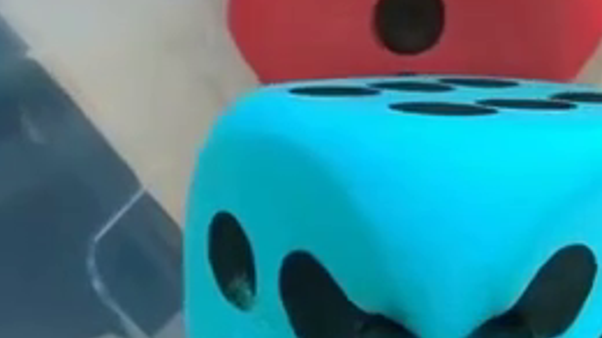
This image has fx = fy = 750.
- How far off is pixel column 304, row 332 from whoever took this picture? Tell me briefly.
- The depth is 12.0 centimeters.
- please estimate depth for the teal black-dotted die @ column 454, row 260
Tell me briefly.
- About 9.8 centimeters.
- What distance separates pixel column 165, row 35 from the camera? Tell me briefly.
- The depth is 28.4 centimeters.
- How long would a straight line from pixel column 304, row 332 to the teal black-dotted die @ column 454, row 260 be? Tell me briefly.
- It comes to 3.3 centimeters.
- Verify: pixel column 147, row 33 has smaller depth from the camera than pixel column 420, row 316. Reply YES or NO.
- NO
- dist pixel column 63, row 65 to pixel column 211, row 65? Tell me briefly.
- About 5.9 centimeters apart.
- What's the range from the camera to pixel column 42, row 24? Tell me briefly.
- Somewhere near 29.4 centimeters.
